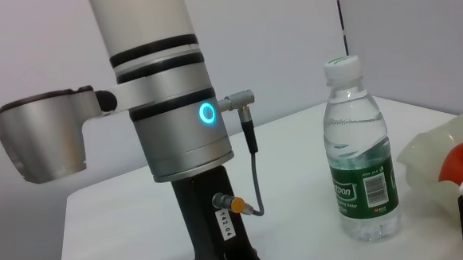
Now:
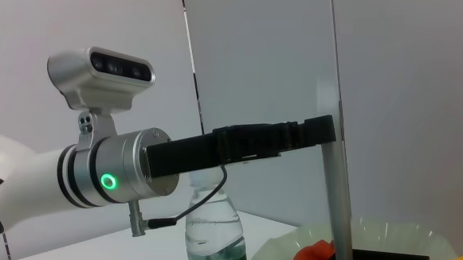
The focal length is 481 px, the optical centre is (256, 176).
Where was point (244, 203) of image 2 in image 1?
[388, 90]
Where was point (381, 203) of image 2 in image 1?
out of view
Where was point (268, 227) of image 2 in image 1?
[415, 116]
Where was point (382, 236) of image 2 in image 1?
out of view
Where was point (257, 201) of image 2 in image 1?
[403, 87]
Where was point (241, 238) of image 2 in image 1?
[385, 138]
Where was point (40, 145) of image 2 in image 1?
hidden
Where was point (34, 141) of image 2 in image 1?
hidden
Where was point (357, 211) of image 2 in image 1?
out of view
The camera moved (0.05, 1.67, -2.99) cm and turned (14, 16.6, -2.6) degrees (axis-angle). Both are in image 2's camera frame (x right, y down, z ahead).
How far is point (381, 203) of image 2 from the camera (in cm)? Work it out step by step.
Match in image 1: out of view, so can't triangulate
Estimated depth ~ 66.7 cm
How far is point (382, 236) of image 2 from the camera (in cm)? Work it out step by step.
Match in image 1: out of view, so can't triangulate
Estimated depth ~ 61.3 cm
